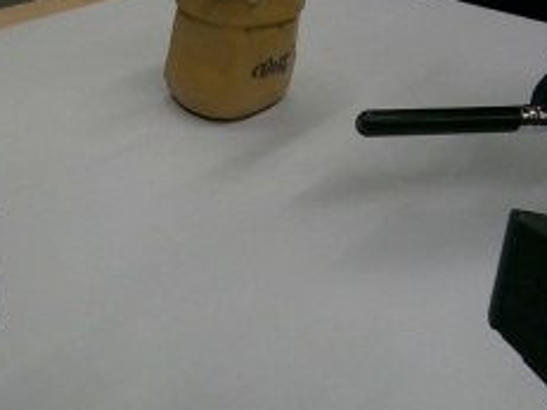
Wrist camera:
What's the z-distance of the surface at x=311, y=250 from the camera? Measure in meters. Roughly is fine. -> 0.24 meters, roughly.
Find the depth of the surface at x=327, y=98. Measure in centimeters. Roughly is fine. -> 36 centimeters from the camera.
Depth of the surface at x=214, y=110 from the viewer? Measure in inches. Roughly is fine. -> I'd say 12 inches.
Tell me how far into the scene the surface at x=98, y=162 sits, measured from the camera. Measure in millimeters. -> Maybe 268 millimeters.
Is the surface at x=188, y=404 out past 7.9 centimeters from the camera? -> yes
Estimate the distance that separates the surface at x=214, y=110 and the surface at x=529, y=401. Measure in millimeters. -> Roughly 210 millimeters.
